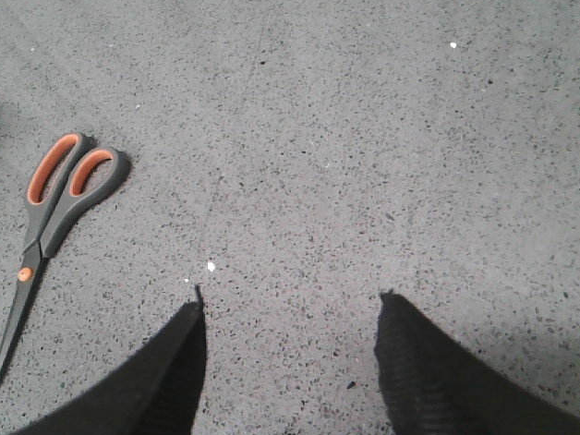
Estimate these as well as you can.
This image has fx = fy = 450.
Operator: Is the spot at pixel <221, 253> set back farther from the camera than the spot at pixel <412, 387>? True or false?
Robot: True
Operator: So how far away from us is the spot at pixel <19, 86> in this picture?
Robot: ~442 millimeters
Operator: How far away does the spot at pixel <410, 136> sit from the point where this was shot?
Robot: ~304 millimeters
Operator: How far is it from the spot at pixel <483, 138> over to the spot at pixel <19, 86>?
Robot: ~422 millimeters
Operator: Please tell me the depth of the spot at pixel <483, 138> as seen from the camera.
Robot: ~289 millimeters
